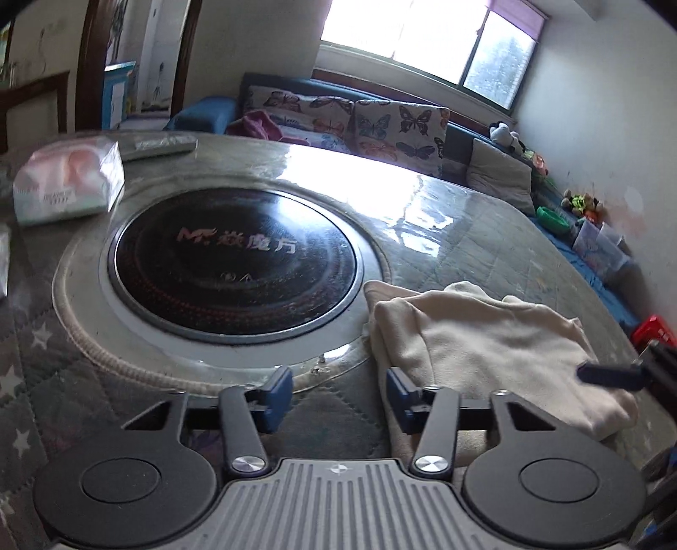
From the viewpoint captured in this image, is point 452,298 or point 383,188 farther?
point 383,188

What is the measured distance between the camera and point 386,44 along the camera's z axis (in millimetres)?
1924

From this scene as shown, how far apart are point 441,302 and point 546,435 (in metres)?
0.17

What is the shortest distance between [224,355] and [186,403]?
0.303ft

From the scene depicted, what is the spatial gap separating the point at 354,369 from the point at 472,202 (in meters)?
0.49

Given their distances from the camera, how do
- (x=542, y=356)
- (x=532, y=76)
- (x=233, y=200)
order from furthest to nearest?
(x=532, y=76) → (x=233, y=200) → (x=542, y=356)

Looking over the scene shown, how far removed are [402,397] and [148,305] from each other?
174 millimetres

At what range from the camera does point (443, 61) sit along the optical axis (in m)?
2.05

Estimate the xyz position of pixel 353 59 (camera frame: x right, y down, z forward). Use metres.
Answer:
(0.106, -1.847, 1.904)

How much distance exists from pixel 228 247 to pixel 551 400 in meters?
0.29

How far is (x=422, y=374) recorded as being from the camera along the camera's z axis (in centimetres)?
17.5

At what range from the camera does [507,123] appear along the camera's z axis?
7.780ft

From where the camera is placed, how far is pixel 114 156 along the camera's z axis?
0.23m

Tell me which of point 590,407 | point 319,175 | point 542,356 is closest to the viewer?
point 590,407

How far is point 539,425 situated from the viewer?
0.07 meters

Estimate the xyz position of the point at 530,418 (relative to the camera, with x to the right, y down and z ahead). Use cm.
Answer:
(5.7, 3.6, 7.7)

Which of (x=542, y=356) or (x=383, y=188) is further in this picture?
(x=383, y=188)

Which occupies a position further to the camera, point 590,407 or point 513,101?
point 513,101

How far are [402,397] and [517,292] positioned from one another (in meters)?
0.30

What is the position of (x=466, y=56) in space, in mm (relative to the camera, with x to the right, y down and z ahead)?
(1128, -2160, 2001)

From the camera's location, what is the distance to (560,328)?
0.27m

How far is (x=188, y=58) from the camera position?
1.25 meters

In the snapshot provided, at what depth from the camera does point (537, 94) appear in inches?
79.00
